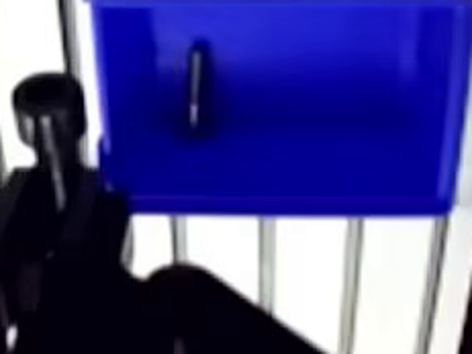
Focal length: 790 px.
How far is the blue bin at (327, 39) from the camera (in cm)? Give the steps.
Actual span: about 16.8 cm
Opposite edges: (101, 87), (466, 87)
Apparent span = 466 - 101 = 365 px
Distance from the camera = focal length * actual span / apparent span = 790 * 16.8 / 365 = 36.4 cm
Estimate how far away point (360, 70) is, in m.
0.393
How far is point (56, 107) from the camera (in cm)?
15.8
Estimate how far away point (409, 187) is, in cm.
35.2
